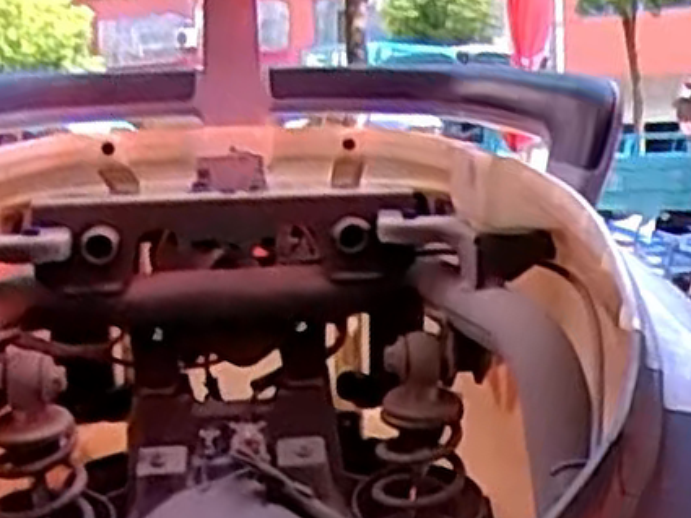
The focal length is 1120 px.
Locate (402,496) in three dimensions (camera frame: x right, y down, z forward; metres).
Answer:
(0.035, 0.145, 0.691)

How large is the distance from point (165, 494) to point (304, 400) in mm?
103

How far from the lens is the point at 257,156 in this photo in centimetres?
73.6

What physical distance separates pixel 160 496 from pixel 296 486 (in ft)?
0.269

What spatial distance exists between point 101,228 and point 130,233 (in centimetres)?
1.7

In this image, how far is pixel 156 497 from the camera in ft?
2.193

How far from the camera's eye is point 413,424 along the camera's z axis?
0.683 metres

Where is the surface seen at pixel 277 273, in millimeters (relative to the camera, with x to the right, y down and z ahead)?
(-43, 9, 721)

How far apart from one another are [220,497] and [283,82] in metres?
0.325

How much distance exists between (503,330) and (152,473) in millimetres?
243

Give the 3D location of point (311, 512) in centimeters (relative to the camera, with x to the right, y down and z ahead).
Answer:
(-1.9, 14.5, 64.7)

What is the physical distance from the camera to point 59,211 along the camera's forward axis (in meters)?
0.661

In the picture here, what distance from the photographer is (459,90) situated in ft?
2.403

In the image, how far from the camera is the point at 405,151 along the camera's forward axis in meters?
0.755

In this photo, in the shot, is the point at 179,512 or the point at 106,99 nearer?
the point at 179,512

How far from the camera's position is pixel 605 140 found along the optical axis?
602 mm

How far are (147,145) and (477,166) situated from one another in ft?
0.888

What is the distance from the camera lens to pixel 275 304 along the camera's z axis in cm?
72.0

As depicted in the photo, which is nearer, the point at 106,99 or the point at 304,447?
the point at 304,447

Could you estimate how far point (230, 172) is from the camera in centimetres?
72.9
